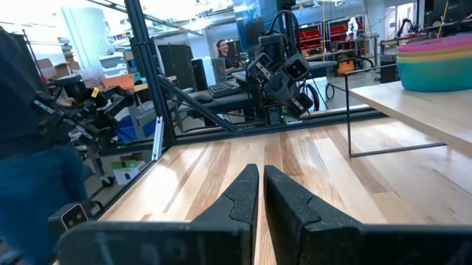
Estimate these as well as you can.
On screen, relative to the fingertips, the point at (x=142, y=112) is higher.
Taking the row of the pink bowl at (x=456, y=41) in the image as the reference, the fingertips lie below it.
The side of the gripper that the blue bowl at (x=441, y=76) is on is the right.
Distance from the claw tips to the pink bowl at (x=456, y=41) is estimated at 39 centimetres.
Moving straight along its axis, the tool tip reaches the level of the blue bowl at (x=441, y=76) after 25 centimetres.
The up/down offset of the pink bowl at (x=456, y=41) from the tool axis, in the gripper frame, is 6 centimetres up.
